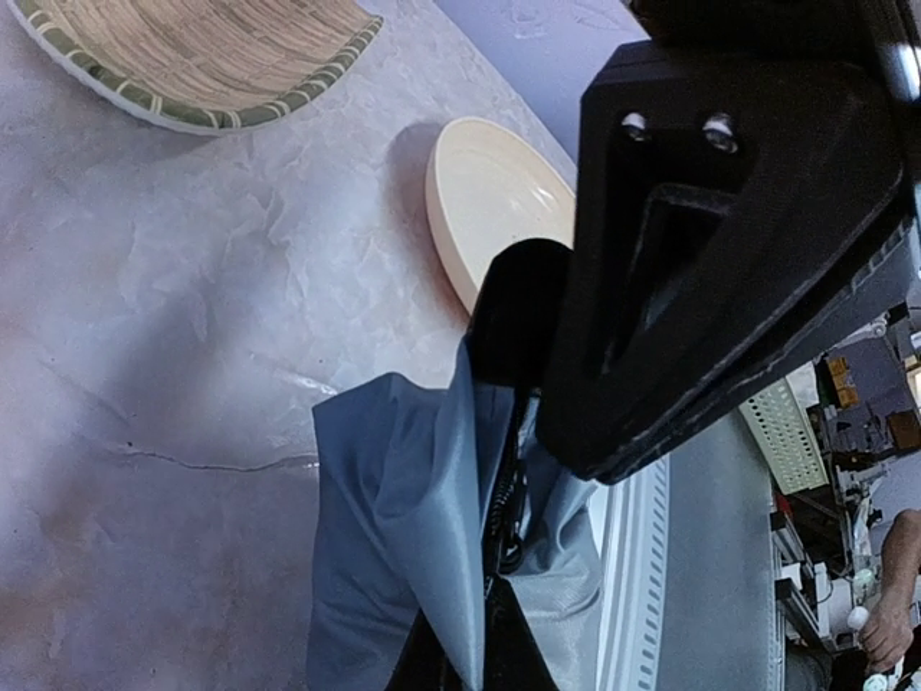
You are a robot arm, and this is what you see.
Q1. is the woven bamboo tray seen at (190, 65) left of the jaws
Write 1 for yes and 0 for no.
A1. 1

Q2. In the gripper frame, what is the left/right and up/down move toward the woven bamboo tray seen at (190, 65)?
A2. left 0.119 m; up 0.120 m

